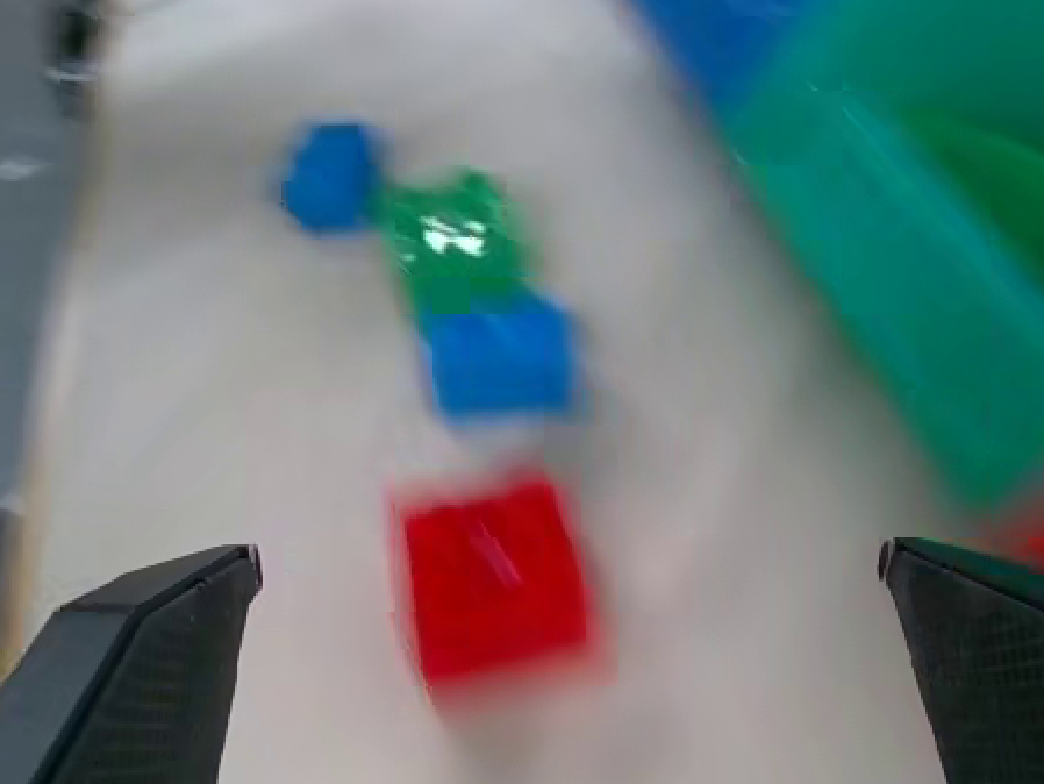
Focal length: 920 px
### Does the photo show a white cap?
no

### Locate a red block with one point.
494,582

